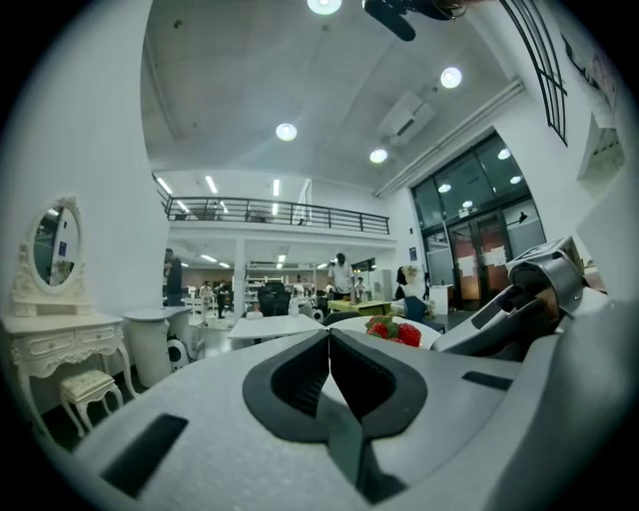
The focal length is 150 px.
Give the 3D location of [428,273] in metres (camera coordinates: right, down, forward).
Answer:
(3.282, 0.570, 4.175)

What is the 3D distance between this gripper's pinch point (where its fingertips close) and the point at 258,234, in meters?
4.37

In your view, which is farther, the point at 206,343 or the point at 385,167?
the point at 385,167

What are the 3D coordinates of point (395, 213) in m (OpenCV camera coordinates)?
(2.930, -1.751, 5.715)

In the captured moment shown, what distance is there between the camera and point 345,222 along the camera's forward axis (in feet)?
17.72

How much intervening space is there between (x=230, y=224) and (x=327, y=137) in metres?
4.03

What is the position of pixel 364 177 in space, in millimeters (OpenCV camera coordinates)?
(1769, -3419, 6001)

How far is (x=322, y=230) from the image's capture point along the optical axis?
462.3 centimetres

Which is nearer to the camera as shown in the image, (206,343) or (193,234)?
(206,343)

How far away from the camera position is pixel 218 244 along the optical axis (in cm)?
424.9

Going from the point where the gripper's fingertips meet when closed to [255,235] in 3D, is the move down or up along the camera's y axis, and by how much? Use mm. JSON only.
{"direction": "up", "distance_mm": 636}

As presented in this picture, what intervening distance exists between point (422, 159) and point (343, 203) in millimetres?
3233

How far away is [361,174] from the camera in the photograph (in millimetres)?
5842

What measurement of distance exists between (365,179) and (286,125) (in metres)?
4.06

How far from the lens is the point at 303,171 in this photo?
204.63 inches

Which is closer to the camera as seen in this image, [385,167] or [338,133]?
[338,133]

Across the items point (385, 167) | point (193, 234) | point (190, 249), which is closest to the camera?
point (193, 234)

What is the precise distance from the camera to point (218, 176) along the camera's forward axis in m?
5.19

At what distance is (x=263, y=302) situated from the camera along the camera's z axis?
7.278ft

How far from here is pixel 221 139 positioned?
3.45 metres

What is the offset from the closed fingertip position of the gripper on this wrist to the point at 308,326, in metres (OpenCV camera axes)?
(-0.139, 0.527, 1.051)

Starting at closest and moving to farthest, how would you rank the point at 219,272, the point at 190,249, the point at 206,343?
the point at 206,343 < the point at 190,249 < the point at 219,272

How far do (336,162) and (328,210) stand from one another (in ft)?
6.54

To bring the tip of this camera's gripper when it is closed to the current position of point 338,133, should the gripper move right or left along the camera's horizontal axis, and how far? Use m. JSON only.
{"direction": "right", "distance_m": 0.467}

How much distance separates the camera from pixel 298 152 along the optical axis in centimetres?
449.1

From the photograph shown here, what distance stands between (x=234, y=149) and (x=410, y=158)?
19.739ft

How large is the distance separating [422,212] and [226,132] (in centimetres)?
713.6
